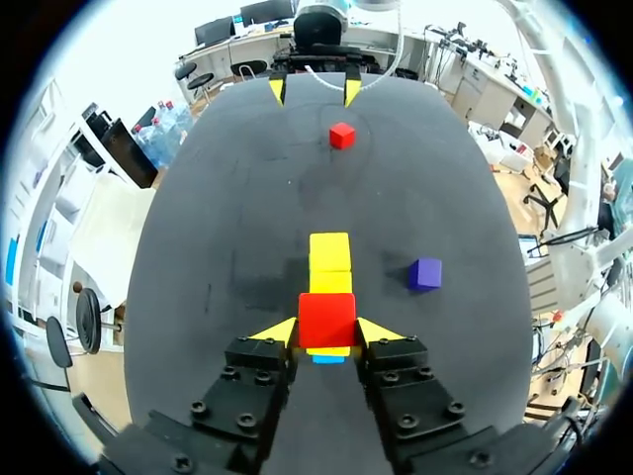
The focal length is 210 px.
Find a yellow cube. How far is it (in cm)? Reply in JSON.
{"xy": [330, 256], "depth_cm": 15.5}
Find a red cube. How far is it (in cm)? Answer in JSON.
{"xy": [341, 133], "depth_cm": 29.9}
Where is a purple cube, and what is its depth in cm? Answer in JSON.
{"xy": [425, 271], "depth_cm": 20.9}
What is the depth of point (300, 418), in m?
0.17
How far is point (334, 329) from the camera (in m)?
0.10
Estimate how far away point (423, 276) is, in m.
0.21
